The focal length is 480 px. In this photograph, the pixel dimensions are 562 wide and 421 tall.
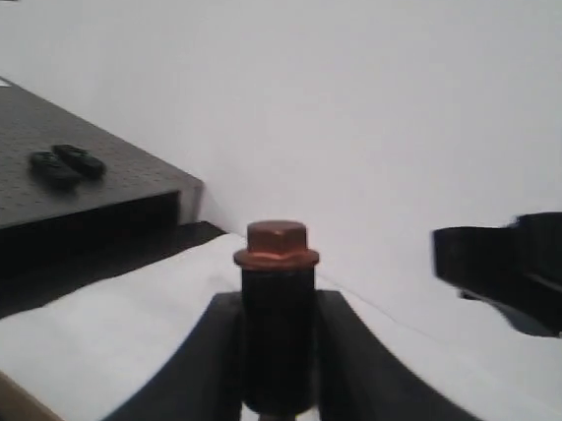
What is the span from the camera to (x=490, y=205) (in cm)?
59.6

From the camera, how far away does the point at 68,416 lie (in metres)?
0.425

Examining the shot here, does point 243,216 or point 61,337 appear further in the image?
point 243,216

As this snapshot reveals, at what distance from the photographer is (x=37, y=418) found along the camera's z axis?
374 mm

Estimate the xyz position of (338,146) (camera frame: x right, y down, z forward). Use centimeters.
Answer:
(8.1, -9.1, 68.5)

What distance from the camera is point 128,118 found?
2.957ft

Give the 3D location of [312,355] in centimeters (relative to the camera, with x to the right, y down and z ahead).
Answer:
(0.7, 3.3, 11.4)

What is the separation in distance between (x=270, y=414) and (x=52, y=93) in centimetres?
106.1

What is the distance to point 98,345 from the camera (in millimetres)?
514

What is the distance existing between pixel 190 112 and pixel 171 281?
311 millimetres

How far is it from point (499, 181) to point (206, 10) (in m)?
0.495

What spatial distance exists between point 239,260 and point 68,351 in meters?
0.454

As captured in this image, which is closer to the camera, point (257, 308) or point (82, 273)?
point (257, 308)

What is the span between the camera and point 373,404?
7.2 centimetres

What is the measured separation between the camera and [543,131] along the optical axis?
0.541 m

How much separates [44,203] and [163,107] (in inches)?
11.94

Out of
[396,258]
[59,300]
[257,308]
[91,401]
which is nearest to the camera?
[257,308]

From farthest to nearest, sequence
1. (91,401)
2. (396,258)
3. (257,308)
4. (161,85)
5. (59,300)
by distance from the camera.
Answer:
(161,85), (396,258), (59,300), (91,401), (257,308)

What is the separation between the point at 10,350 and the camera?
475mm

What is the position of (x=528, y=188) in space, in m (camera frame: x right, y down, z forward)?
(0.283, -0.026, 0.567)

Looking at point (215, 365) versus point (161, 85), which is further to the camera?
point (161, 85)

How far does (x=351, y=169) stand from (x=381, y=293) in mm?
184

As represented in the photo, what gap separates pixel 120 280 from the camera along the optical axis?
2.036ft
